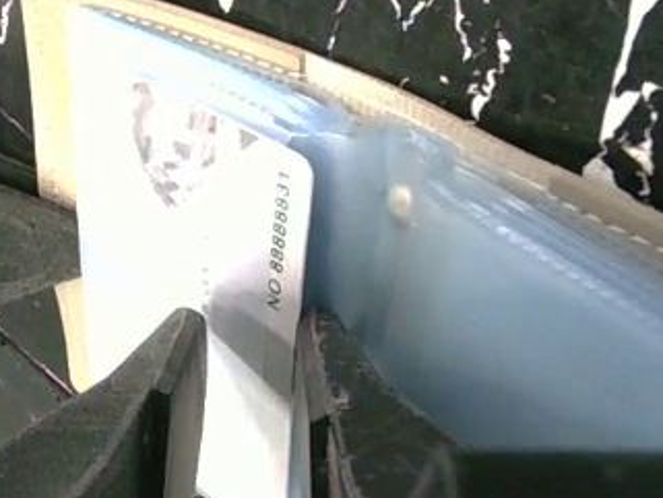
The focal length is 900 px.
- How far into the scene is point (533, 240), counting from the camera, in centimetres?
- 11.4 cm
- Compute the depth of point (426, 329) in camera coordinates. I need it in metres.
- 0.130 m
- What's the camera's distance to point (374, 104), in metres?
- 0.130 m
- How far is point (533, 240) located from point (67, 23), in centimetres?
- 9.1 cm
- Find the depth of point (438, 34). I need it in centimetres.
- 12.0 cm
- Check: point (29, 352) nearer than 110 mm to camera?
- no
